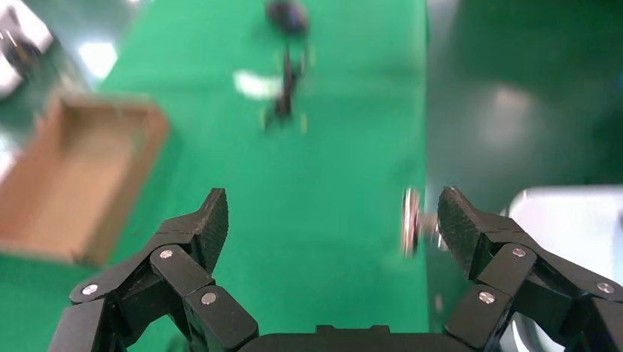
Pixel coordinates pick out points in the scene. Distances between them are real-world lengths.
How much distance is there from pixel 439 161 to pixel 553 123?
17.7cm

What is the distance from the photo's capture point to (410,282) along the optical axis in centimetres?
36.9

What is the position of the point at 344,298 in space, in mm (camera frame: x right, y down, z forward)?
(37, 139, 367)

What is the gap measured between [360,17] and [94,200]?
1.759 ft

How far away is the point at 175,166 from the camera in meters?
0.483

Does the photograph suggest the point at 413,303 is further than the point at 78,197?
No

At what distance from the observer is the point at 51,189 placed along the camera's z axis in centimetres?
48.6

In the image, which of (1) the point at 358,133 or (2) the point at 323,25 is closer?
(1) the point at 358,133

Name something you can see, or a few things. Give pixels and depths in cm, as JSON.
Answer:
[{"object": "mouse", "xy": [288, 15], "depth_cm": 58.9}]

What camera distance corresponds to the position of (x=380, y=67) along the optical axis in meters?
0.538

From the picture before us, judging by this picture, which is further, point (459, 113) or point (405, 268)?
point (459, 113)

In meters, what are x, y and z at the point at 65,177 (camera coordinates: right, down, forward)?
(-0.373, 0.002, 0.494)

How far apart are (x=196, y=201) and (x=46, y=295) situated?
211mm

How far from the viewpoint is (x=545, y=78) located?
1.661 ft

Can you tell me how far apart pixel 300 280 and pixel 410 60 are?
1.286 feet

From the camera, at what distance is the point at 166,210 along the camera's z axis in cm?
44.8

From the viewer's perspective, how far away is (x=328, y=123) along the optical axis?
0.491m

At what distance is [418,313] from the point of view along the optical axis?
35.3 cm
